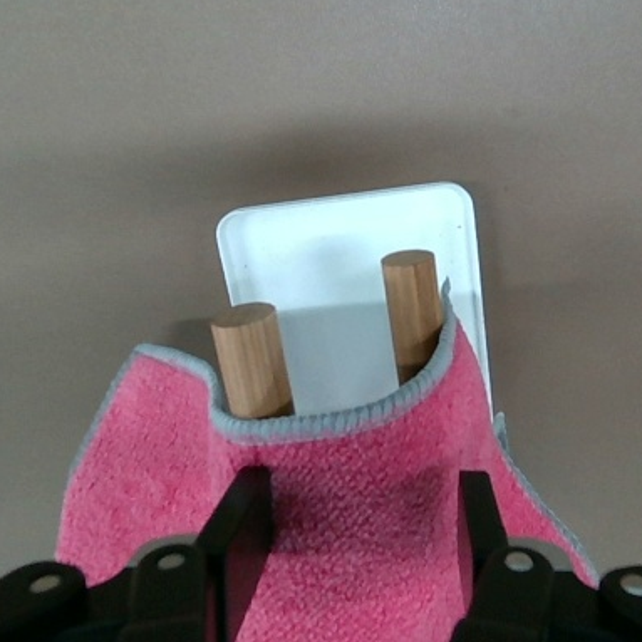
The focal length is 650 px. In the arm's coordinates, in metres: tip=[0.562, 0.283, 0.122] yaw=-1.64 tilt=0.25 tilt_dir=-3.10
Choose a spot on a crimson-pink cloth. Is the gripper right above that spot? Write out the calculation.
Crimson-pink cloth: at (359, 577)
Spot straight below the gripper: (363, 504)
Error right in the picture ≈ -0.001 m
Error up in the picture ≈ -0.007 m
Picture right, in the arm's axes = (cos(yaw), sin(yaw)) = (cos(-1.64), sin(-1.64)) = (-0.069, -0.998)
Picture up, in the arm's axes = (-sin(yaw), cos(yaw)) = (0.998, -0.069)
Move = error right · picture right + error up · picture up = -0.001 · (-0.069, -0.998) + (-0.007) · (0.998, -0.069) = (-0.007, 0.001) m
Goal = tip + move = (0.562, 0.283) + (-0.007, 0.001) = (0.555, 0.284) m
Length of the move = √((-0.007)² + 0.001²) = 0.007 m
Lined up (within 0.02 m)? 0.007 < 0.02, so yes
